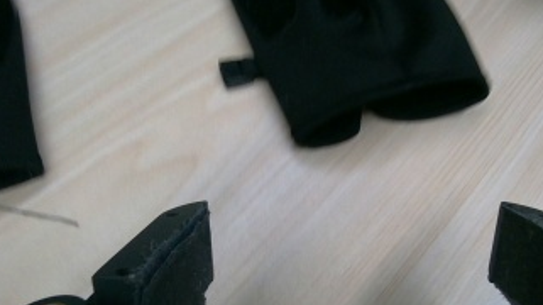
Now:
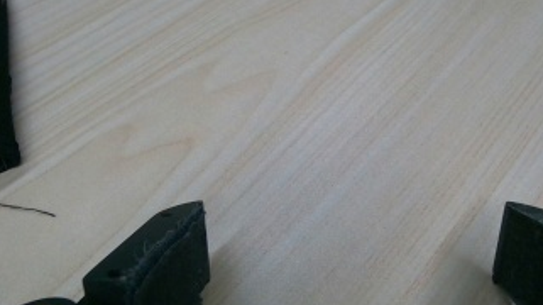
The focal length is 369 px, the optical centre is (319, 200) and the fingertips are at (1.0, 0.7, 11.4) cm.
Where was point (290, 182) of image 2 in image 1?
[282, 200]
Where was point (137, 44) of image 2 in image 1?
[145, 62]
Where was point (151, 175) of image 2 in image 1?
[162, 189]
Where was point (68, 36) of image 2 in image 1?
[80, 50]
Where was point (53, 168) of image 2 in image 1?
[74, 180]
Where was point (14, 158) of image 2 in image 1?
[38, 169]
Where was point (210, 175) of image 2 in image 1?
[215, 190]
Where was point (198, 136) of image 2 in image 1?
[203, 153]
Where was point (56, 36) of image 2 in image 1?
[68, 49]
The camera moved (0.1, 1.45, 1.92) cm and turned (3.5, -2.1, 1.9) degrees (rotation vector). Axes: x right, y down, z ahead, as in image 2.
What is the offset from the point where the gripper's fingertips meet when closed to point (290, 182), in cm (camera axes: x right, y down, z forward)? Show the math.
In image 1: (282, 200)
Lens distortion: small
Without the rotation = (282, 200) rotated by (-3.5, 2.1, -1.9) degrees = (296, 224)
Parallax in y = 224 - 182 = 42 px
Pixels from centre = 224 - 200 = 24 px
Depth = (focal length * move down - pixels from centre * move ahead) / parallax = (369 * 1.45 - 24 * 1.92) / 42 = (535.05 - 46.08) / 42 = 488.97 / 42 = 11.6 cm
Right of the camera = (x - centre x) * depth / focal length = (290 - 319) * 11.6 / 369 = -0.9 cm
Down from the camera = (y - centre y) * depth / focal length = (182 - 200) * 11.6 / 369 = -0.6 cm
Offset = (right, down, depth) - fingertips = (-0.9, -0.6, 11.6) - (1.0, 0.7, 11.4) = (-1.9, -1.3, 0.2) cm
Between the fingers? maybe
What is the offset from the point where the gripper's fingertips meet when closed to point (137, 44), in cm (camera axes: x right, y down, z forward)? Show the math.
In image 1: (145, 62)
Lens distortion: small
Without the rotation = (145, 62) rotated by (-3.5, 2.1, -1.9) degrees = (161, 95)
Parallax in y = 95 - 44 = 51 px
Pixels from centre = 95 - 200 = -105 px
Depth = (focal length * move down - pixels from centre * move ahead) / parallax = (369 * 1.45 - (-105) * 1.92) / 51 = (535.05 - (-201.6)) / 51 = 736.65 / 51 = 14.4 cm
Right of the camera = (x - centre x) * depth / focal length = (137 - 319) * 14.4 / 369 = -7.1 cm
Down from the camera = (y - centre y) * depth / focal length = (44 - 200) * 14.4 / 369 = -6.1 cm
Offset = (right, down, depth) - fingertips = (-7.1, -6.1, 14.4) - (1.0, 0.7, 11.4) = (-8.1, -6.8, 3.0) cm
Between the fingers? no
